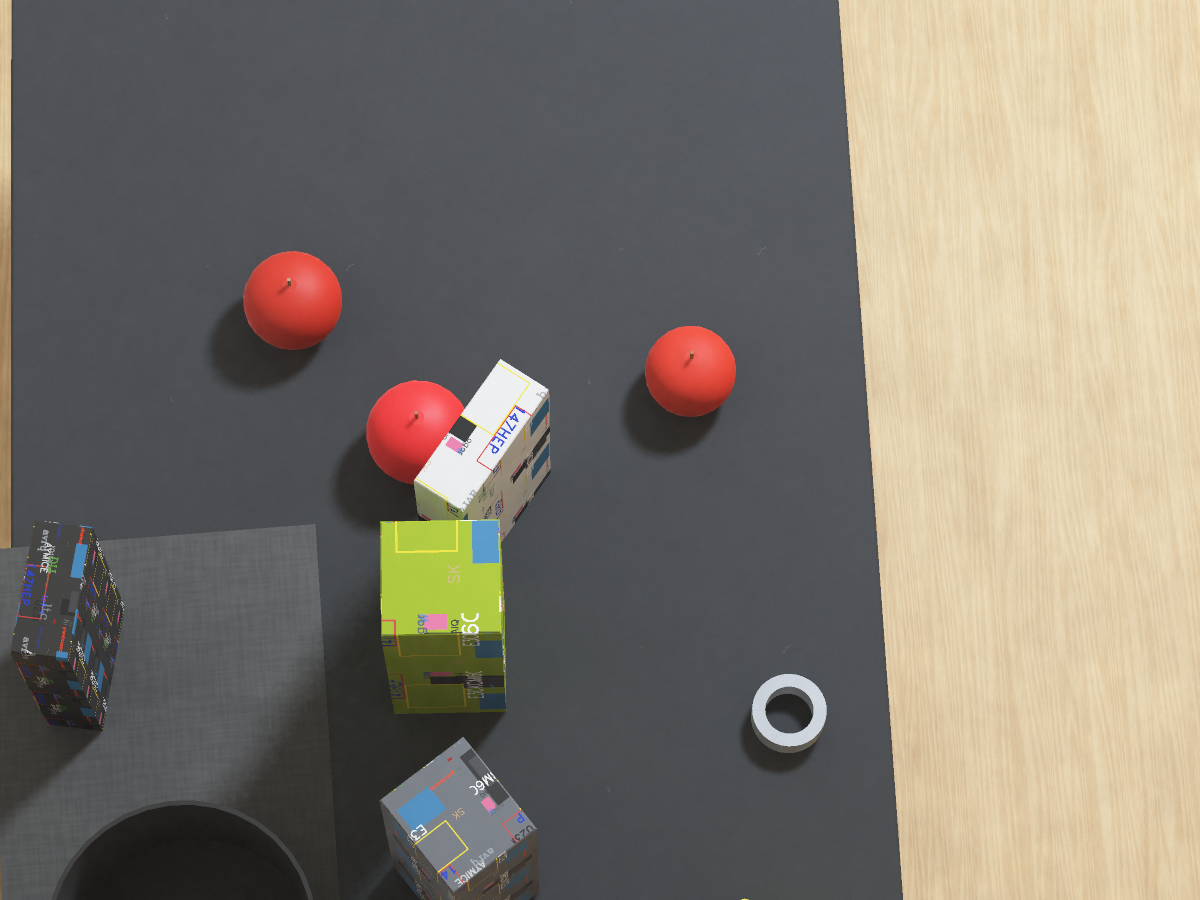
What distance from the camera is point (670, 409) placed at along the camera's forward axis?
102.20 inches

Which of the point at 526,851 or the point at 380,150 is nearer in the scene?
the point at 526,851

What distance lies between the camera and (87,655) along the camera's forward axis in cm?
244.9

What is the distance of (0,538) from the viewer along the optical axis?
3220 mm

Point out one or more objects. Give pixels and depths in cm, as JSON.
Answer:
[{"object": "box", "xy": [460, 832], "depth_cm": 233.9}]

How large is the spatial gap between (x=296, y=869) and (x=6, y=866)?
21.9 centimetres

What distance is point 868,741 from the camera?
2.555m

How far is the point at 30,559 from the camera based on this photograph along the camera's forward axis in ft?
7.864

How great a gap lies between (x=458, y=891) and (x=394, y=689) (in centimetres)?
20.3

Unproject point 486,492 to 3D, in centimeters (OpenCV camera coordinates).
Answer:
(-7.2, 2.7, 245.2)

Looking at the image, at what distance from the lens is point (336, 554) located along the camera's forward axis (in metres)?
2.593

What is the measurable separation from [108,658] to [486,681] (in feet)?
0.841

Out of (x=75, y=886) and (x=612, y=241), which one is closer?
(x=75, y=886)

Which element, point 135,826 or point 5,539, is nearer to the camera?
point 135,826

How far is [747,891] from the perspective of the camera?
2.524 meters

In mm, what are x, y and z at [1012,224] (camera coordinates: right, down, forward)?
(354, -194, 3314)

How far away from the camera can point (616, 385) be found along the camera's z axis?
2.631 m

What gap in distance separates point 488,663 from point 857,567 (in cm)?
29.3
